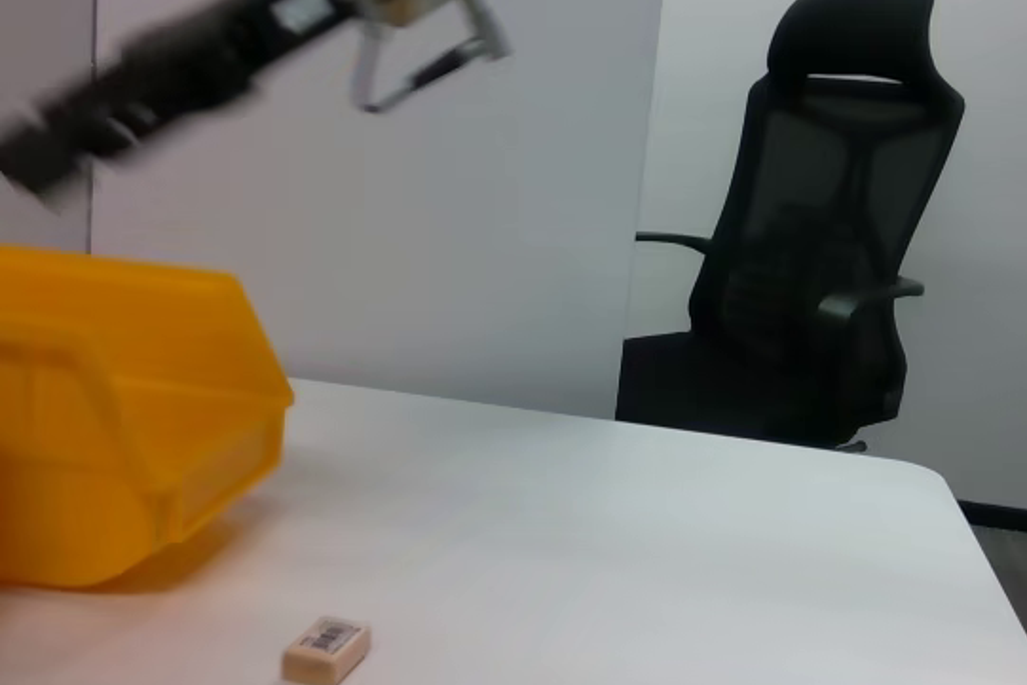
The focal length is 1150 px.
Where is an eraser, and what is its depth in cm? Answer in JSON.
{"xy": [325, 651], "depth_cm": 43.8}
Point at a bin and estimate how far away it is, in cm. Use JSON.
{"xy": [114, 416], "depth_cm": 45.7}
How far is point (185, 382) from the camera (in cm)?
59.0
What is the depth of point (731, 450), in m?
0.778
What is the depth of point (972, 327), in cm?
266.0
